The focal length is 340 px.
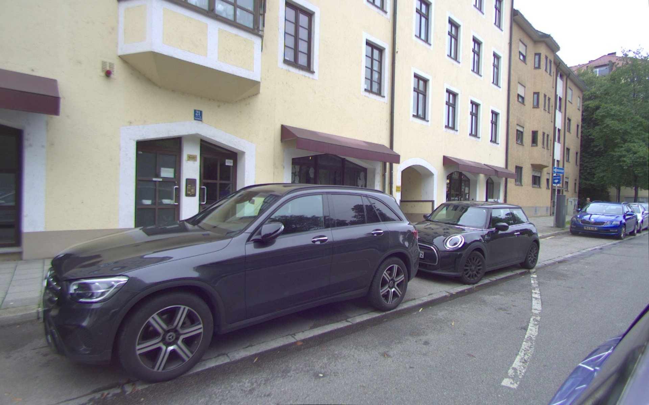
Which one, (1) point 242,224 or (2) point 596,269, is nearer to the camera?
(1) point 242,224

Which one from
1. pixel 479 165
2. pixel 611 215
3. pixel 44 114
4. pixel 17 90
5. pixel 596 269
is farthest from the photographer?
pixel 479 165

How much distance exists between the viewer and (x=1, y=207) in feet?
20.2

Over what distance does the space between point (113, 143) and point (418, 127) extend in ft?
38.4

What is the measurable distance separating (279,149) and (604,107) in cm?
3787

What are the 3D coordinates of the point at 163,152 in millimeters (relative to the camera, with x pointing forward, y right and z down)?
(8003, -3735, -1074)

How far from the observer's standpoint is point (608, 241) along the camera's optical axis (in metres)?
12.4

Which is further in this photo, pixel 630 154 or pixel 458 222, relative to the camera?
pixel 630 154

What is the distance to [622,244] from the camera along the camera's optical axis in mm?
11677

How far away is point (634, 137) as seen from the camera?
1212 inches

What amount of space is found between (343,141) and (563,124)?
29623 mm

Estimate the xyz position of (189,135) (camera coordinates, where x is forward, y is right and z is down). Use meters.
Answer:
(8.35, -3.24, -1.51)

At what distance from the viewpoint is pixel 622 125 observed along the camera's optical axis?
1212 inches

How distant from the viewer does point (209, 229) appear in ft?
11.6

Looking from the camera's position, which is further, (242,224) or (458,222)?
(458,222)

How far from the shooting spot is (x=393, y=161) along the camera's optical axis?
1284 cm

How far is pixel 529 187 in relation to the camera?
959 inches

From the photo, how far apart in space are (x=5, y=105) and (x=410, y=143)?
1261cm

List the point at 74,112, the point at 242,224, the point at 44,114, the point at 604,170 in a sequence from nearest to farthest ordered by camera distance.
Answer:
the point at 242,224 → the point at 44,114 → the point at 74,112 → the point at 604,170

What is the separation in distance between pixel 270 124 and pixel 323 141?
162 cm

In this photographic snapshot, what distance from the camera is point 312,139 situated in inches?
378

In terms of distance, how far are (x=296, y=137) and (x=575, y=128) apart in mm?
34940

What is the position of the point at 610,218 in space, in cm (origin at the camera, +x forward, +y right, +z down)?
(1353, 1171, 76)
